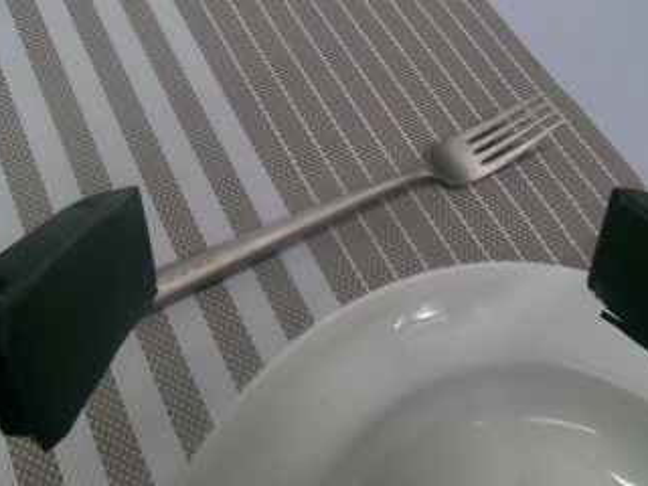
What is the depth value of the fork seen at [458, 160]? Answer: 19.0 centimeters
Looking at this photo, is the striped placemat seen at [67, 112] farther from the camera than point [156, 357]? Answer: yes
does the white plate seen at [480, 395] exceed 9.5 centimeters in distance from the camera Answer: yes
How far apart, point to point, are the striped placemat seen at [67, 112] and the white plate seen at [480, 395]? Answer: 19.3 centimeters
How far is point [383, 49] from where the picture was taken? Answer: 21.3 centimeters
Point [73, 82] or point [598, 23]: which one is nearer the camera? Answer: point [73, 82]
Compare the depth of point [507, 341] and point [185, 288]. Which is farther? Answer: point [185, 288]
